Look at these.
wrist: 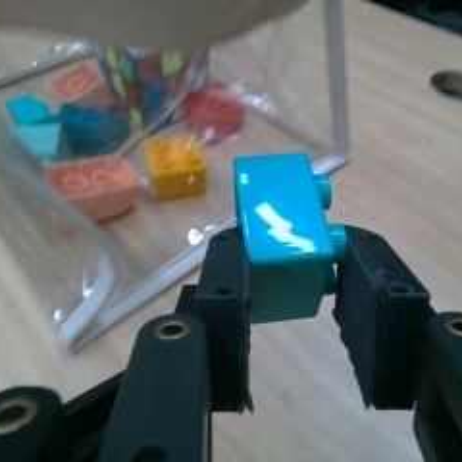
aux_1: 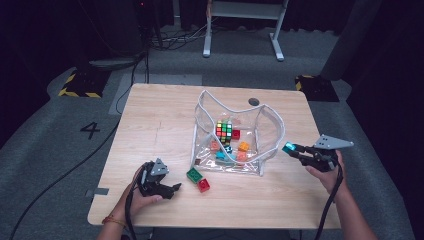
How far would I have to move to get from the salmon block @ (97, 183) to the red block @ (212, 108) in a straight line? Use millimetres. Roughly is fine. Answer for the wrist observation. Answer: 100 millimeters
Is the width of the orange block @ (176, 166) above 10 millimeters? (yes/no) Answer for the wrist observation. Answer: yes
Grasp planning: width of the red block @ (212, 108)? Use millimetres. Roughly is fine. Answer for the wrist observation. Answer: 39 millimeters
